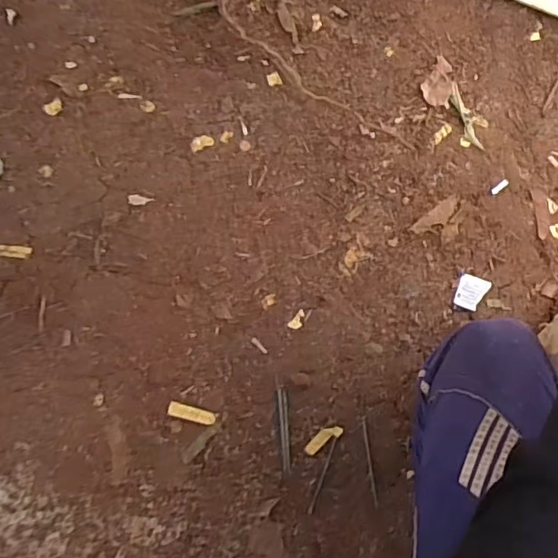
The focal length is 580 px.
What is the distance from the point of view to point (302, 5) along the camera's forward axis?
882 millimetres

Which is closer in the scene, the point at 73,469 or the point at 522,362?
the point at 522,362

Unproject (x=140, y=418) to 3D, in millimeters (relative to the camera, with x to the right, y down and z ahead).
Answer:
(-156, 165, 815)

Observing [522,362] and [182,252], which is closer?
[522,362]

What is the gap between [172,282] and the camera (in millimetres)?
829

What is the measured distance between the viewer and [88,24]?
951 mm

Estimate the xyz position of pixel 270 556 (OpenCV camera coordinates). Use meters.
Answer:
(0.005, 0.317, 0.747)

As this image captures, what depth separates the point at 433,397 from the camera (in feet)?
2.014

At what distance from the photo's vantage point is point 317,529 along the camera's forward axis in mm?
745

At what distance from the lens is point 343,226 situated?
2.660 feet

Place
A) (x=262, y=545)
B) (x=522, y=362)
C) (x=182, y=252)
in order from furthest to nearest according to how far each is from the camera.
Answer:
(x=182, y=252), (x=262, y=545), (x=522, y=362)

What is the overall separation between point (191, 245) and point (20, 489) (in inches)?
13.59

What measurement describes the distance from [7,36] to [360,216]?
62.2 cm

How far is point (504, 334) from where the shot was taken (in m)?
0.604

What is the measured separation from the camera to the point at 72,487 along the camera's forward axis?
815mm

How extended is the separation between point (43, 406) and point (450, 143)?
0.639m

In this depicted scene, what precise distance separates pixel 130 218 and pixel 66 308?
0.453 ft

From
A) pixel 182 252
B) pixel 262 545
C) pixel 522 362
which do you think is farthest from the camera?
pixel 182 252

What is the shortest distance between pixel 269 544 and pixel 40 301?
429mm

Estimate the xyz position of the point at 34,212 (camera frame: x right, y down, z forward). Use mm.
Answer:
(-314, -100, 879)

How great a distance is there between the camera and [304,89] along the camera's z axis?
850mm

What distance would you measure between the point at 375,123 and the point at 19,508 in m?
0.658
